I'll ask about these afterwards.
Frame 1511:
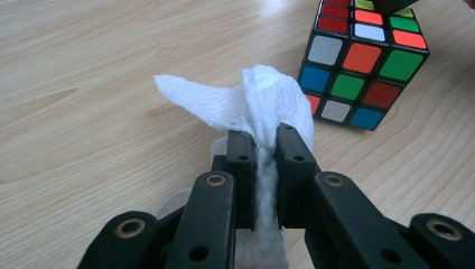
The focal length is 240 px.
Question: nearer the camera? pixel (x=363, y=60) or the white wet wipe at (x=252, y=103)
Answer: white wet wipe at (x=252, y=103)

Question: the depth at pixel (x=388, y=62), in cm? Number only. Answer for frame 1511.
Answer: 12.4

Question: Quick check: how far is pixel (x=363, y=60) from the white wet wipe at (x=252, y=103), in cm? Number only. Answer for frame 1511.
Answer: 6.9

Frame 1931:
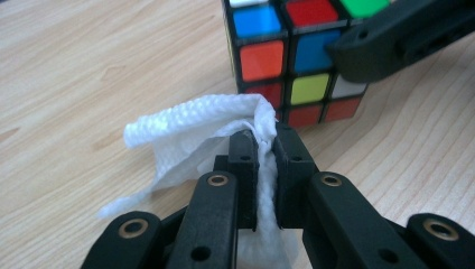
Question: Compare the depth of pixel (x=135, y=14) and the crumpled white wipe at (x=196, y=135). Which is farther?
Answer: pixel (x=135, y=14)

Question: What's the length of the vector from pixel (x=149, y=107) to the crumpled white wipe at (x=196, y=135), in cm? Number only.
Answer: 7.3

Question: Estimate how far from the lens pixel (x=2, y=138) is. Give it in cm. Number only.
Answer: 16.4

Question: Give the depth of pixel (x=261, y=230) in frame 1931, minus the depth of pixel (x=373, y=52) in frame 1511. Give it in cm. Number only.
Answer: -4.5

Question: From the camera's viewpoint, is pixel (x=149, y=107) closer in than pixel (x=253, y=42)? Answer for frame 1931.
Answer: no

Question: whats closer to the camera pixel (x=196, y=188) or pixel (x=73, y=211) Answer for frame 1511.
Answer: pixel (x=196, y=188)

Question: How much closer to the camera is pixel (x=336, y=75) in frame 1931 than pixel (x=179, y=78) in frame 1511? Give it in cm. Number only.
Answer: 3.5

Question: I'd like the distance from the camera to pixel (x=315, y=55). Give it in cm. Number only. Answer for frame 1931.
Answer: 8.5

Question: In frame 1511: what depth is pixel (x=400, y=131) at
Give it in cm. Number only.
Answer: 16.3

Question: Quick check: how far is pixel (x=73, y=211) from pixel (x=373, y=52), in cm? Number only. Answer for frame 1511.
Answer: 17.7

